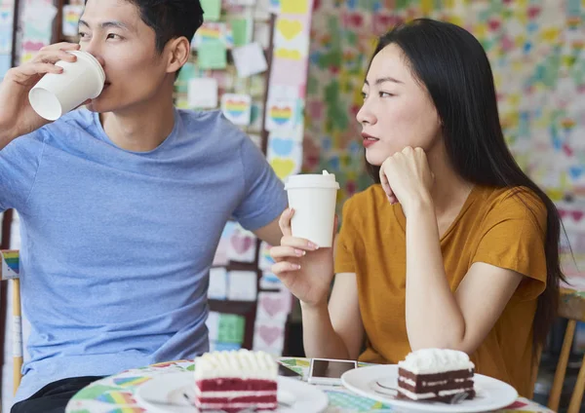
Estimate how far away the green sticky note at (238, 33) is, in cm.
286.1
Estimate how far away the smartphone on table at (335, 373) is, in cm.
109.7
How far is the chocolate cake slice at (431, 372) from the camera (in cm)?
96.1
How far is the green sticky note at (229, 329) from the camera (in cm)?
288.3
